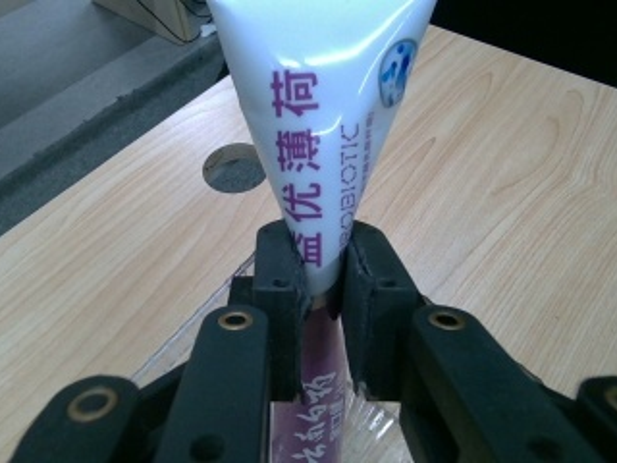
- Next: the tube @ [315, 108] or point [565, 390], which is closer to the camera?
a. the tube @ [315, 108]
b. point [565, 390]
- a
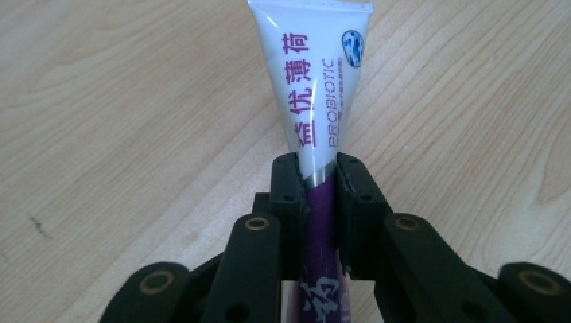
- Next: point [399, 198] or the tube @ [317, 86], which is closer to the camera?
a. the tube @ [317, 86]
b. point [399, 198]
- a
